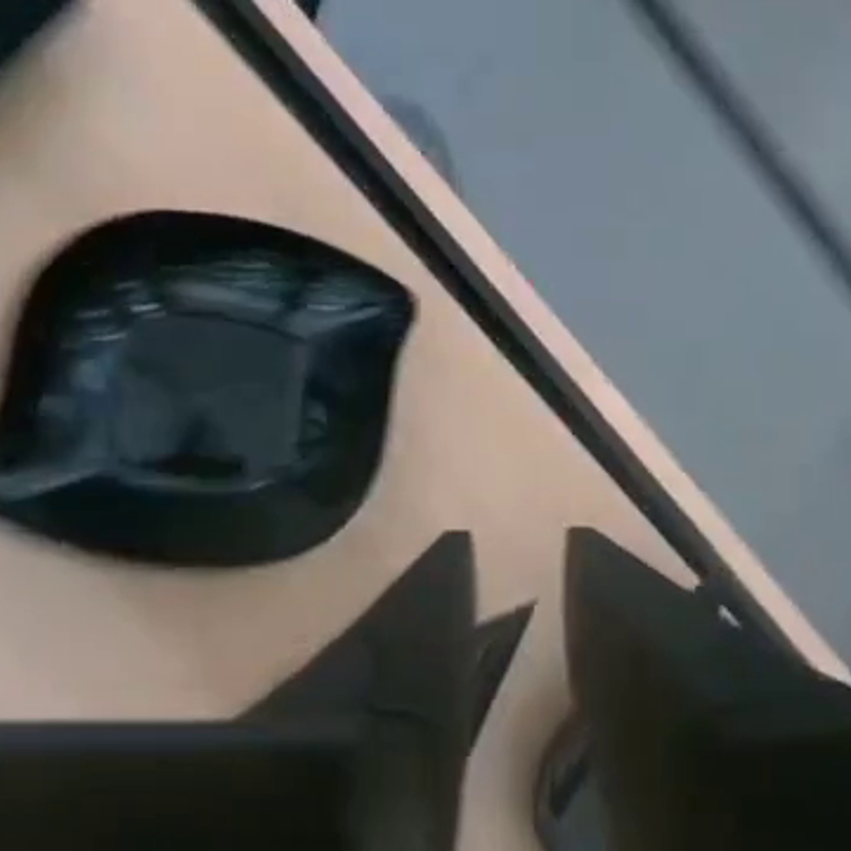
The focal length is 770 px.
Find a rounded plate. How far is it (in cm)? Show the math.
Location: (185, 388)
Opposite edges: (17, 335), (378, 453)
Size in pixels = sqrt((378 - 17)^2 + (453 - 335)^2) = 380 px
True size: about 8.7 cm
Depth = focal length * true size / size in pixels = 770 * 8.7 / 380 = 17.6 cm
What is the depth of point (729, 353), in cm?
132.3
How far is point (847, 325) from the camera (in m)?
1.418
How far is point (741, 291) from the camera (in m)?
1.341
